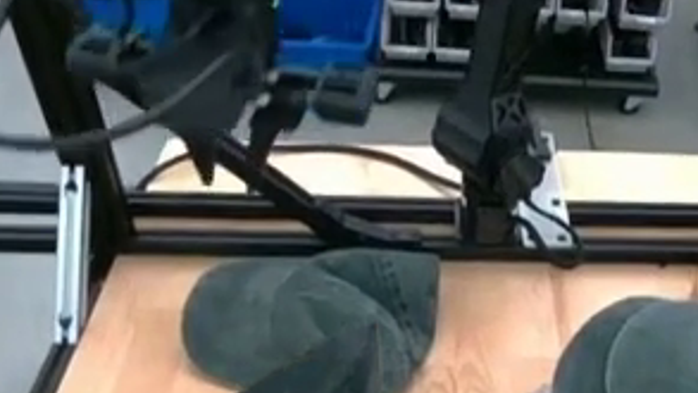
**Could you tell me how far apart the point at column 98, row 310 and the point at column 541, row 289 really are in inches? Roughly is fine. Tell me briefly.**
approx 16 inches

**Please tell me the depth of the point at column 98, row 310 as seen from the camera. Give it in inches. Roughly is fine. Answer in a sentence.**
Its depth is about 29 inches.

**Give the depth of the point at column 541, row 289 relative to the camera. Give it in inches. Roughly is fine. Answer in a sentence.**
That's 28 inches.

**For my depth test, please say which of the point at column 296, row 315 and the point at column 84, row 63 is the farther object. Answer in a sentence.**
The point at column 296, row 315 is more distant.

**Please report how much more distance separates the camera from the point at column 363, row 20 than from the point at column 70, row 306. Give it in inches. Roughly is fine. Tell me briefly.**
About 77 inches.

**From where this photo was taken, how far away is the point at column 437, row 344 in inches? Roughly is fine. Answer in a sentence.**
It's roughly 27 inches from the lens.

